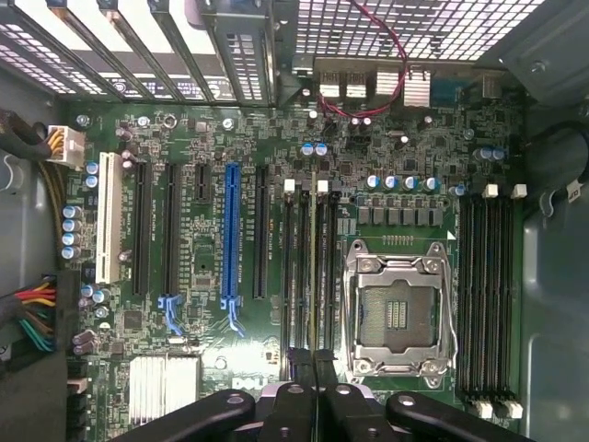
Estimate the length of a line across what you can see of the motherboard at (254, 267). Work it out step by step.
True span ≈ 30.8 cm
Edge pixels: (81, 272), (519, 260)
Apparent span = √((519 − 81)² + (272 − 260)²) = 438 px
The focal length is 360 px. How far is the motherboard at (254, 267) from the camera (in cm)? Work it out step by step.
Distance from the camera = focal length × true span ÷ apparent span = 360 × 30.8 ÷ 438 = 25.3 cm
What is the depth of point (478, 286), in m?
0.253
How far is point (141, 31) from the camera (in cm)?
16.3
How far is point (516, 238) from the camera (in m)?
0.258
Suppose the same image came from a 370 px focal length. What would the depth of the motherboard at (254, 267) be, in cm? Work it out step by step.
Distance from the camera = focal length × true span ÷ apparent span = 370 × 30.8 ÷ 438 = 26.0 cm
